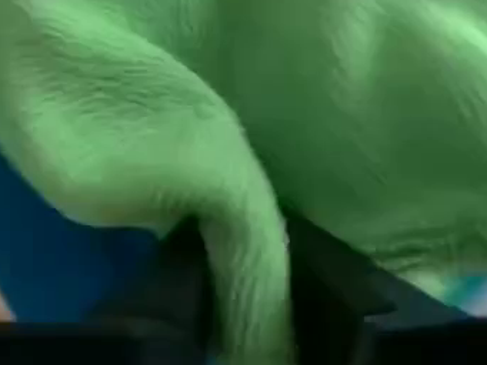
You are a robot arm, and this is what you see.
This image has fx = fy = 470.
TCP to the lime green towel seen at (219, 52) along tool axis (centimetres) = 0.9
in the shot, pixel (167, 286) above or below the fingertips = below
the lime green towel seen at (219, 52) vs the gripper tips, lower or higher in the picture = higher
